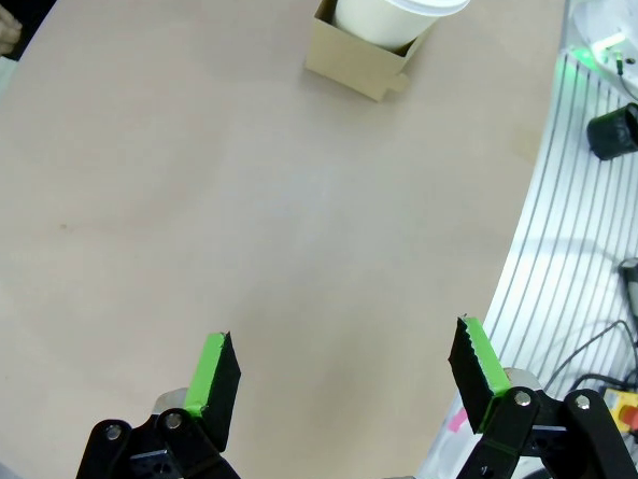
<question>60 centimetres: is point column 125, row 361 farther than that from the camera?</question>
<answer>No.</answer>
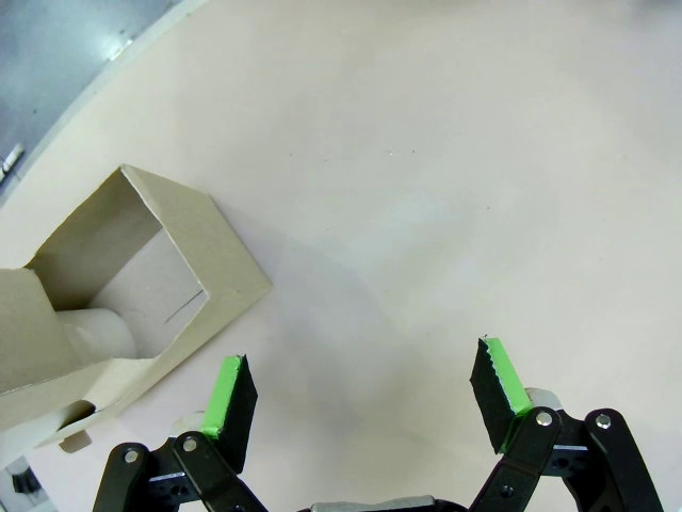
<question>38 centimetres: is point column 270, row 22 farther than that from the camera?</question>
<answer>No.</answer>
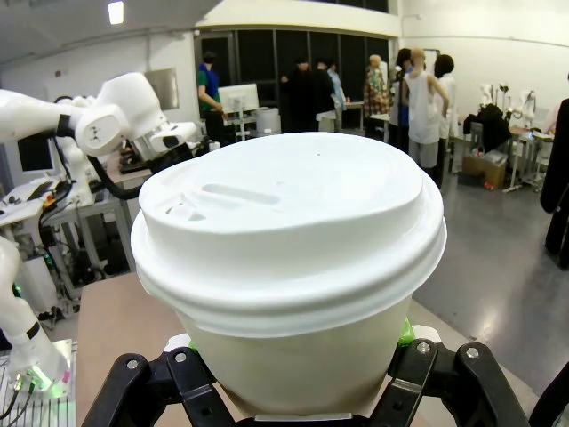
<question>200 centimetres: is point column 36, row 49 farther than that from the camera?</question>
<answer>Yes.</answer>
